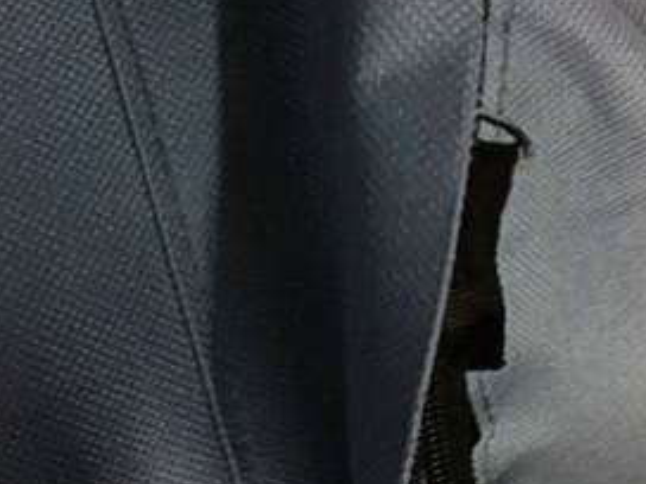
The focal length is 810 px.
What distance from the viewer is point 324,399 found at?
113 millimetres

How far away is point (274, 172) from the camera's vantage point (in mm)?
106

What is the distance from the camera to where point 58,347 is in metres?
0.095

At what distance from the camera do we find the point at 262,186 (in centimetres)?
10.6

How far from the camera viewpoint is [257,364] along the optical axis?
10.8cm

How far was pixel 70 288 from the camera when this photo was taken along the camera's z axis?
0.096m
